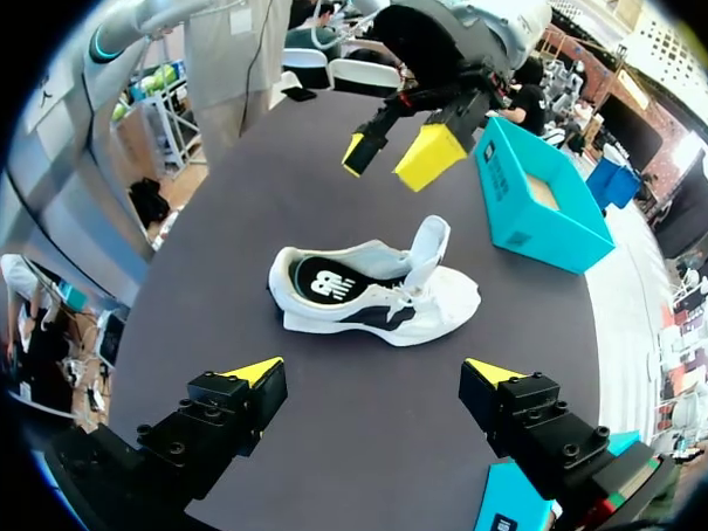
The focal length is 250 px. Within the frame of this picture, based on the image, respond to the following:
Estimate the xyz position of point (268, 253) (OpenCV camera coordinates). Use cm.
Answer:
(-14.0, -2.1, 38.7)

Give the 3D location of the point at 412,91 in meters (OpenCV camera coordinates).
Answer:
(0.049, -0.157, 0.177)

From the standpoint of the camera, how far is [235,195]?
445 millimetres

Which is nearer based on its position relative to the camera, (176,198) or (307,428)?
(307,428)

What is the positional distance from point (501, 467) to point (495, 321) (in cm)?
25.0

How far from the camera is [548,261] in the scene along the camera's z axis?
42.6cm

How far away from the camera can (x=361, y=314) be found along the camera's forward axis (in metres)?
0.271

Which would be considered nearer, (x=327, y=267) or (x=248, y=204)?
(x=327, y=267)

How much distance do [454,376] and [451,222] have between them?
29.0 cm

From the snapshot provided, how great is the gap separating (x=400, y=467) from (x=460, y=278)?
281mm

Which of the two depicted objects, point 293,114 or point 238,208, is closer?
point 238,208

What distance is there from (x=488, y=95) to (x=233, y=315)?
0.395m

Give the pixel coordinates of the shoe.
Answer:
(376, 284)

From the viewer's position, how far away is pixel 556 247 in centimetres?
38.3

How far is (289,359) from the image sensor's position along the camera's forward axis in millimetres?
309

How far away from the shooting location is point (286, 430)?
10.22 inches

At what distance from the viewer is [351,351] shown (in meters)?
0.322

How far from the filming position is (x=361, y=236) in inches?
16.47
